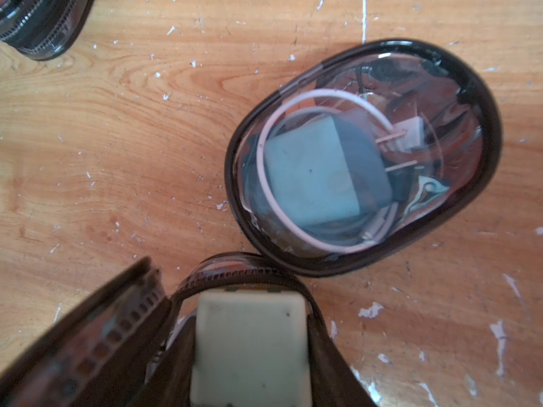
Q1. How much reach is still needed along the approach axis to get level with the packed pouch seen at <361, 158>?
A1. Approximately 2.6 centimetres

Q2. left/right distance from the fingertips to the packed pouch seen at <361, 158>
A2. 4.2 centimetres right

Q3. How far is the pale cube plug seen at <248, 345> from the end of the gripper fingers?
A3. Approximately 1.9 centimetres

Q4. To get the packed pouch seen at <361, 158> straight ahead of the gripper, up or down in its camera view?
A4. Up

